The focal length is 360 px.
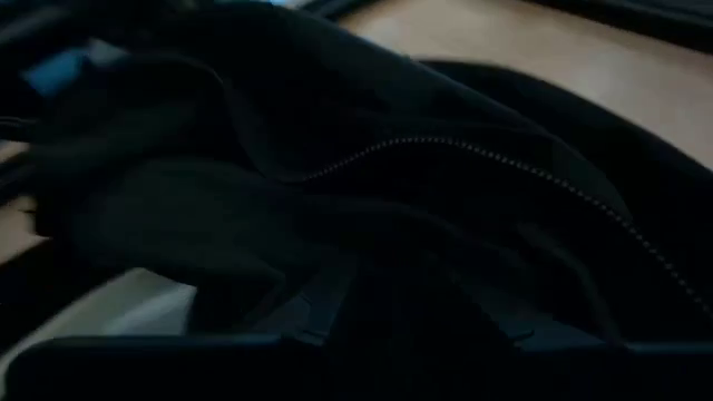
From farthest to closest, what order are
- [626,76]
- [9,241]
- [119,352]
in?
1. [9,241]
2. [626,76]
3. [119,352]

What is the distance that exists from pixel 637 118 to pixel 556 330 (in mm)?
249

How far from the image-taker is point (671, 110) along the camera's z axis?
0.238 metres

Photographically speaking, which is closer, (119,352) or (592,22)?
(119,352)

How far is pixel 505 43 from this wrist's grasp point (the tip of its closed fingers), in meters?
0.310

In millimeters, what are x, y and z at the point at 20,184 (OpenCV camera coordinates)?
(-407, -21, 430)

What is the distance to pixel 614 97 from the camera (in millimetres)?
259

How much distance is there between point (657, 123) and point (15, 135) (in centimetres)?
60.2

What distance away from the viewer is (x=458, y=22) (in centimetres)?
38.8

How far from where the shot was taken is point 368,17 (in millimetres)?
461

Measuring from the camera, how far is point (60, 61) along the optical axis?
73.1cm

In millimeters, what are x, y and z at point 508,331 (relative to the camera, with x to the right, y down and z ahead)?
(25, 22, 61)

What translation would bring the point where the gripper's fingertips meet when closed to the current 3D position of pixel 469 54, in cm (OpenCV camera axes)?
(9.3, -16.0, 23.7)

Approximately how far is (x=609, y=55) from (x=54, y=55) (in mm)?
893

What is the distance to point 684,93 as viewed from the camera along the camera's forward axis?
0.798ft

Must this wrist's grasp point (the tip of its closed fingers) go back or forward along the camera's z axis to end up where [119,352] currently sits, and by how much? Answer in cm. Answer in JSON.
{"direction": "back", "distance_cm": 7.4}

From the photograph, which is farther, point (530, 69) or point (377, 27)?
point (377, 27)

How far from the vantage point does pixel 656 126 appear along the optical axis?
0.769ft

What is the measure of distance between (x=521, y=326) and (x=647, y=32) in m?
0.350

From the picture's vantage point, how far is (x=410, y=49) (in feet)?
1.255

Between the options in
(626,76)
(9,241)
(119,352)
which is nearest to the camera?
(119,352)

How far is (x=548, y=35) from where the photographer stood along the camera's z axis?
1.079 feet

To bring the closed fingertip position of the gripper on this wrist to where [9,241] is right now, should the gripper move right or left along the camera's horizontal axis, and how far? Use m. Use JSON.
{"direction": "left", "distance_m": 0.382}

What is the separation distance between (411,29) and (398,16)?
0.153 ft

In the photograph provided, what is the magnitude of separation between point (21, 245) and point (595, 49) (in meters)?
0.572

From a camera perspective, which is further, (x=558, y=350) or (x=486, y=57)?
(x=486, y=57)

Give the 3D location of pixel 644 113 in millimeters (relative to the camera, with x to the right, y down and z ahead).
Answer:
(191, -60, 243)
